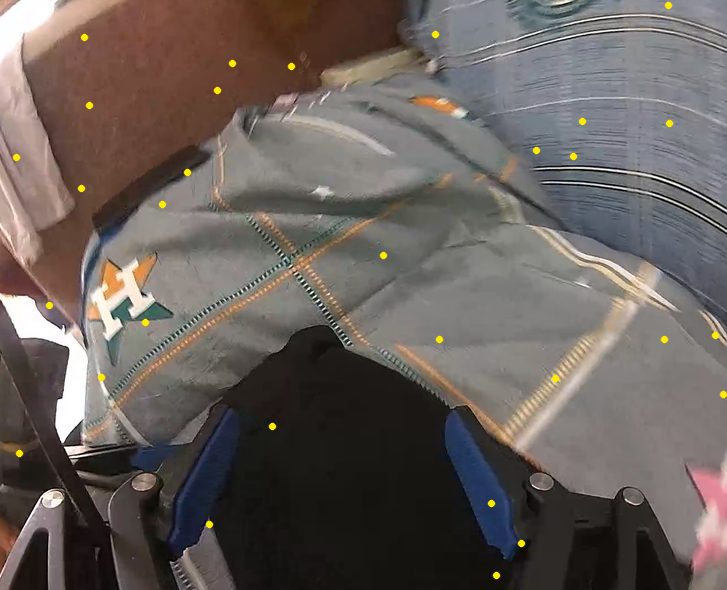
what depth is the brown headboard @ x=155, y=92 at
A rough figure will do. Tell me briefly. The depth of the brown headboard @ x=155, y=92 is 0.35 meters.
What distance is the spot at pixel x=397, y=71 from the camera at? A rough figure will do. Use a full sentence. From the lens, the spot at pixel x=397, y=71 is about 0.42 meters away.
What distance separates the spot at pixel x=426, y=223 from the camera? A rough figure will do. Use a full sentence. The spot at pixel x=426, y=223 has a depth from the camera of 0.30 meters.
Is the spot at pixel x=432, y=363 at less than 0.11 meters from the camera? No
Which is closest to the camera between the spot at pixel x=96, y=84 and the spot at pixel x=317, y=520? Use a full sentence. Checking the spot at pixel x=96, y=84 against the spot at pixel x=317, y=520, the one with less depth is the spot at pixel x=317, y=520.
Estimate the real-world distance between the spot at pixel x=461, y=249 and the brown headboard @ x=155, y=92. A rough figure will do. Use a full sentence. Going straight from the spot at pixel x=461, y=249 to the brown headboard @ x=155, y=92 covers 0.44 meters.
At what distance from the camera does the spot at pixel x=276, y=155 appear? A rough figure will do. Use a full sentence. Looking through the camera, the spot at pixel x=276, y=155 is about 0.30 meters away.
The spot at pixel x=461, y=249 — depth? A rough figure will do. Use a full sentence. In this image, the depth of the spot at pixel x=461, y=249 is roughly 0.32 meters.
